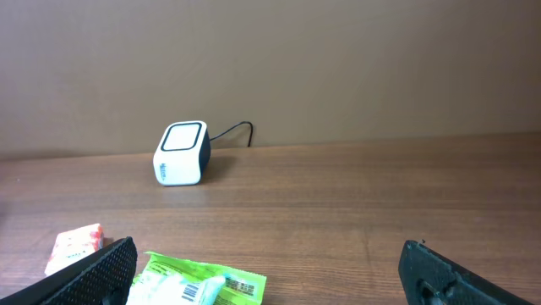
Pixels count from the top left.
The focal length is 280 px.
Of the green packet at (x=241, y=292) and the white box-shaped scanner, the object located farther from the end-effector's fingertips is the white box-shaped scanner.
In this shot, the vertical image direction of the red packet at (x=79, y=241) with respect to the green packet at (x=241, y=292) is up.
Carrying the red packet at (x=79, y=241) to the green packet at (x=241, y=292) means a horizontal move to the right in the frame.
